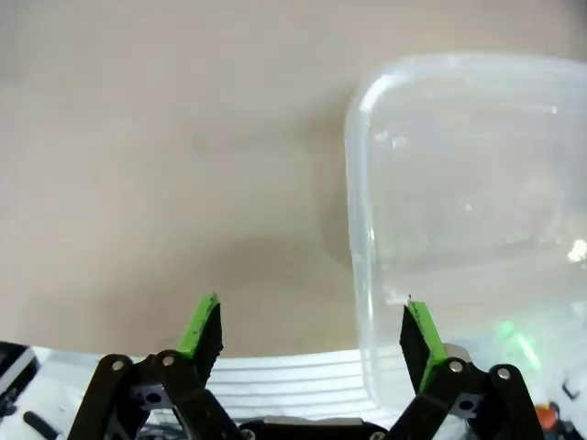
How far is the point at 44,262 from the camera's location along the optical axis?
26.4 cm

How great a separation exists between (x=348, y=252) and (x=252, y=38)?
0.18 meters

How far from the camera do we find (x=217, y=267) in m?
0.26

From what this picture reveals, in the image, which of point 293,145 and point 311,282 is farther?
point 311,282

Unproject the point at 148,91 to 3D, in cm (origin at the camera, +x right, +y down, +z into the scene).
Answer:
(-10.9, -10.0, 21.9)

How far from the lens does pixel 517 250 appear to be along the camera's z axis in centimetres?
25.5

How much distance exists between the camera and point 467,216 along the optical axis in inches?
9.70

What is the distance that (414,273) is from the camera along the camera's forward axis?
0.26 m

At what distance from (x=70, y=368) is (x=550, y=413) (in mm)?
838

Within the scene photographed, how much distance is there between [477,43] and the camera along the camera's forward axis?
20.4cm

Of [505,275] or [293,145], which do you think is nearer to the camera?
[293,145]

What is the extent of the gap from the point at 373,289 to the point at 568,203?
8.35 inches

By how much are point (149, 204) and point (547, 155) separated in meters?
0.34

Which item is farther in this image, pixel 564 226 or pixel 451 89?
pixel 564 226

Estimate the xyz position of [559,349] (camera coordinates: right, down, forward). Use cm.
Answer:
(38.9, 18.2, 34.8)

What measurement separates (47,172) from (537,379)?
654 mm

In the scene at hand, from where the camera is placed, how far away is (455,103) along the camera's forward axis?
0.22 metres

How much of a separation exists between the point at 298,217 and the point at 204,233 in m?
0.07

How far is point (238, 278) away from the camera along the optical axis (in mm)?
264

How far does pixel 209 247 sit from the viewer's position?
0.26 m

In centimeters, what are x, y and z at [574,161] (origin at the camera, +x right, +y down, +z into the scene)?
(26.5, -6.0, 22.9)
